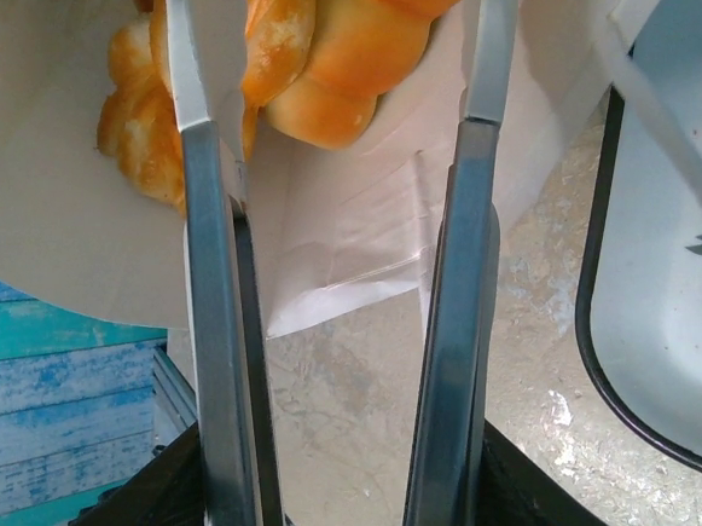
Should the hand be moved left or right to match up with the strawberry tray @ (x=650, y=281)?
Right.

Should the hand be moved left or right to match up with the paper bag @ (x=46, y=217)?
Left.

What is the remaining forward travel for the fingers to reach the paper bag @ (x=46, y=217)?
9.8cm in the pointing direction.

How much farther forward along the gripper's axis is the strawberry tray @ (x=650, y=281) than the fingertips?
Something like 7.2cm.

